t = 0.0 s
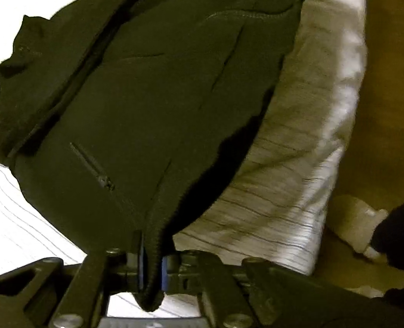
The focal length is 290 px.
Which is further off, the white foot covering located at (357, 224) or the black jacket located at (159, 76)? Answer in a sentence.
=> The white foot covering lies farther out.
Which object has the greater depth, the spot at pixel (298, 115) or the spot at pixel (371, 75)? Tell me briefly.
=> The spot at pixel (371, 75).
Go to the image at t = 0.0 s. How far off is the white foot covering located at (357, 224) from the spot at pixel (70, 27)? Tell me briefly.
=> Estimated: 35.5 in.
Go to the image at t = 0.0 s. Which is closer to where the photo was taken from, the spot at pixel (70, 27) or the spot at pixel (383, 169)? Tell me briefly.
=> Going with the spot at pixel (70, 27).
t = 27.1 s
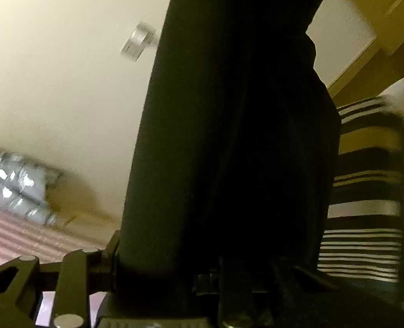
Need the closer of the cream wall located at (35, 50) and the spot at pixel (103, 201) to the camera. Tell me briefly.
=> The cream wall located at (35, 50).
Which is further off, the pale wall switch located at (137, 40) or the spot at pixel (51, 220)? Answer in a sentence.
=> I think the spot at pixel (51, 220).
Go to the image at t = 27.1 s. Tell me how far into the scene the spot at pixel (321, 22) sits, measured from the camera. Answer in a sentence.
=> I'd say 48.3 in.
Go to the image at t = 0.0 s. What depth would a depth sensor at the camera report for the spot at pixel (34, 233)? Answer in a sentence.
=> It's 12.8 in away.
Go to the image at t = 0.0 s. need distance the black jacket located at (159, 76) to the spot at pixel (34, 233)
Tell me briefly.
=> Approximately 10.3 in.
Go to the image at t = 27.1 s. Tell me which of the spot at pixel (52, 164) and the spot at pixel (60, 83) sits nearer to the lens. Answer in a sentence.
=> I'd say the spot at pixel (60, 83).
